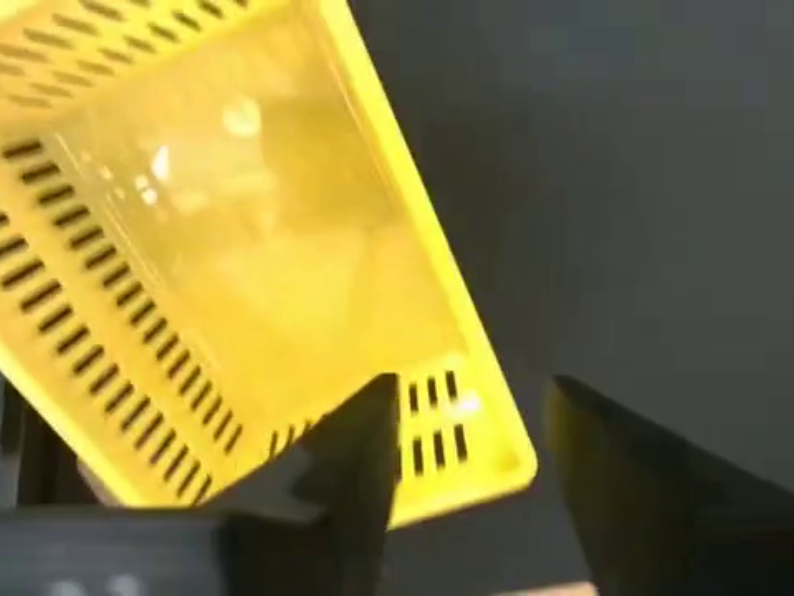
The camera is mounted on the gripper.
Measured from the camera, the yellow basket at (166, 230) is 17.1cm away.
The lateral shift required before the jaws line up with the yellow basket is 9.4cm to the left.
